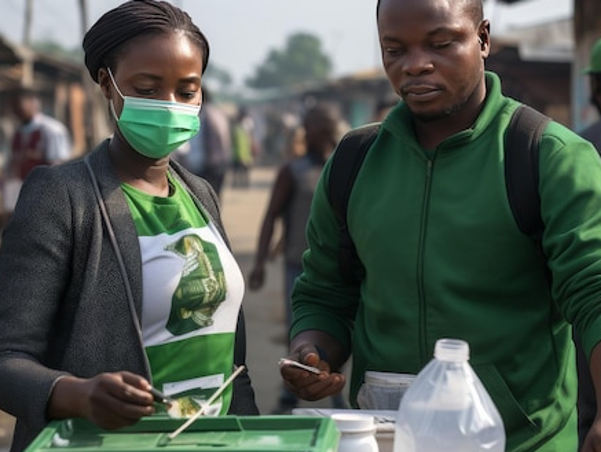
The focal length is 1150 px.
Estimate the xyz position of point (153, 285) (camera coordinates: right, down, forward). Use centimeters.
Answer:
(-31, 13, 243)

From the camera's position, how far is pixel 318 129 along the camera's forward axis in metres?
6.79

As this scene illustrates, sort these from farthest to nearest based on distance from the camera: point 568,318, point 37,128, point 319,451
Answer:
point 37,128
point 568,318
point 319,451

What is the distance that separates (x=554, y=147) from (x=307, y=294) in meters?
0.74

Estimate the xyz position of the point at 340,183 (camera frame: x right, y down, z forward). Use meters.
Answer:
(0.09, -0.10, 2.59)

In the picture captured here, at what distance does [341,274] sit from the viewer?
8.88 feet

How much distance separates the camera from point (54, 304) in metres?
2.32

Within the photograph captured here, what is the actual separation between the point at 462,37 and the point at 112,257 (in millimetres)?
852

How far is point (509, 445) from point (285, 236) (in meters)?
4.72

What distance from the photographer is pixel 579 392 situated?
4.43m

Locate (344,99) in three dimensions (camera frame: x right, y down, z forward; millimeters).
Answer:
(1521, -4375, 39582)

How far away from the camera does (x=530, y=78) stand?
49.4ft

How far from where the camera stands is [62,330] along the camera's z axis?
238 centimetres

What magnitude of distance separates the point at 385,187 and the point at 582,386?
2.23 meters

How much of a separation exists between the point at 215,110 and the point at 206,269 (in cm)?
918

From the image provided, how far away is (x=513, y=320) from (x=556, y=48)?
45.9 ft

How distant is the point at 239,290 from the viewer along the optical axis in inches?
105

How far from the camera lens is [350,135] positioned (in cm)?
265

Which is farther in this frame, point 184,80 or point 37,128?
point 37,128

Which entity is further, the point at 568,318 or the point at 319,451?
the point at 568,318

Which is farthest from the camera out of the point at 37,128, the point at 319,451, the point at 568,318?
the point at 37,128

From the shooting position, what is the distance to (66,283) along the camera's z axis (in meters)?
2.36
